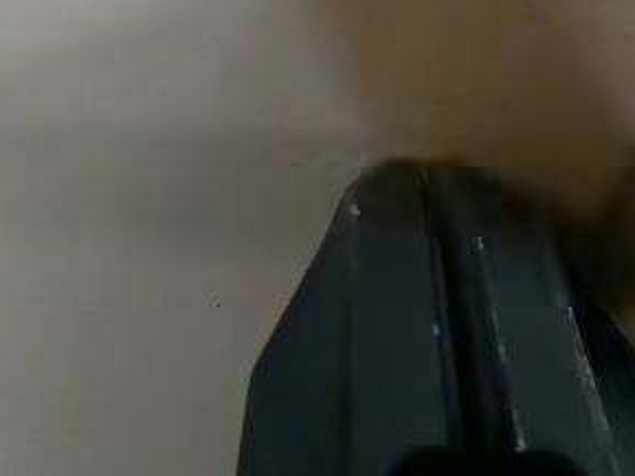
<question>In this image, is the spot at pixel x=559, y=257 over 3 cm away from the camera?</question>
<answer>yes</answer>
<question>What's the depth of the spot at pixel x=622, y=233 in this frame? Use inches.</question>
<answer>approximately 2.8 in</answer>
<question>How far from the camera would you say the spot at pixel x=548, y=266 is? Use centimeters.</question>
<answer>approximately 6.6 cm</answer>
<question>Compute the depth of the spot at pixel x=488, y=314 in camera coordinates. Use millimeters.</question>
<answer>approximately 64 mm</answer>
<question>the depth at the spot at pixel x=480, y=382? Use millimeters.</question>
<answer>approximately 62 mm</answer>
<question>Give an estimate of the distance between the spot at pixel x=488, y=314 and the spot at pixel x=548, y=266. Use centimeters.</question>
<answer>approximately 0.7 cm</answer>
